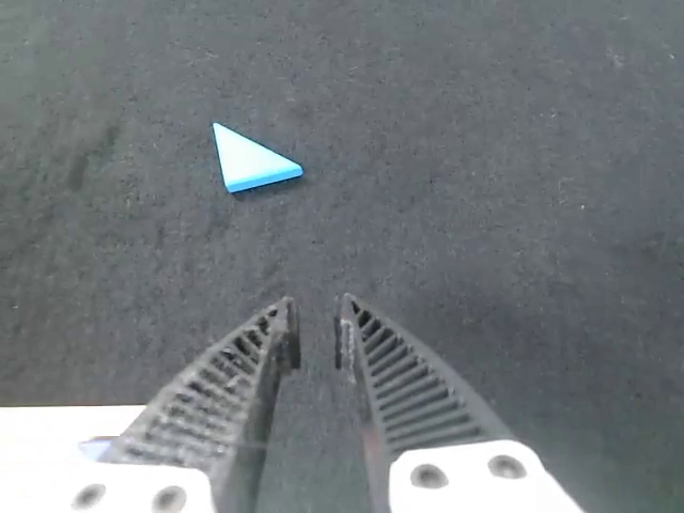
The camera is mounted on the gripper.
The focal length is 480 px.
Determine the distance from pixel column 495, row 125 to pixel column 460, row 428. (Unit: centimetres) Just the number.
17.6

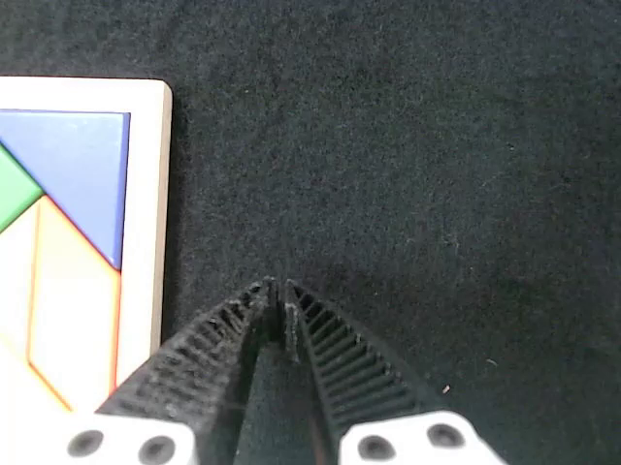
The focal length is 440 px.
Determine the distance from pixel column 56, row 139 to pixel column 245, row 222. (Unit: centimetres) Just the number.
6.4

